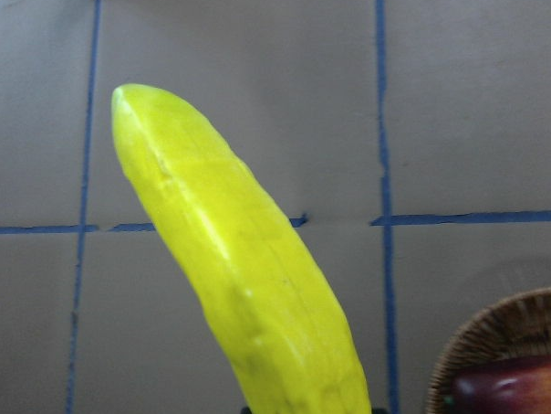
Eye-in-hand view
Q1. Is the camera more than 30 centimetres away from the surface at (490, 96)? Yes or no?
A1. Yes

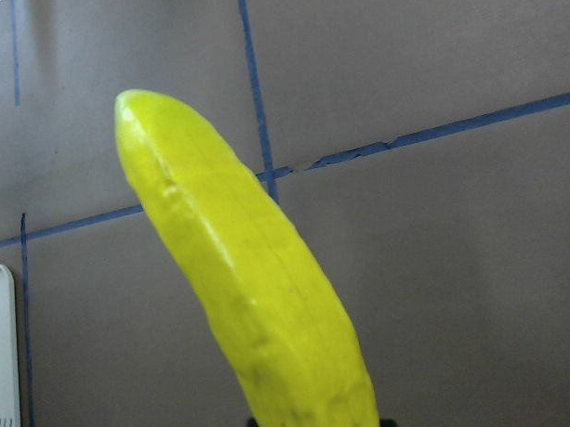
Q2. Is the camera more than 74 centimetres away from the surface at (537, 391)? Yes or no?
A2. No

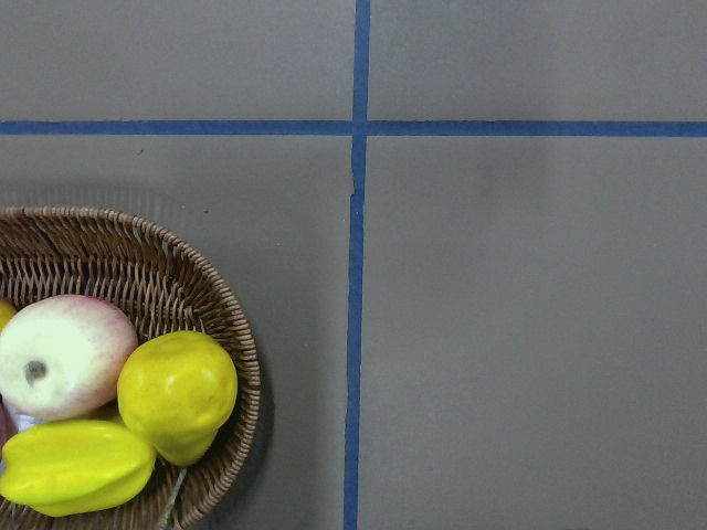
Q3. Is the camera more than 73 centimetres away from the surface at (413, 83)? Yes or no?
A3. No

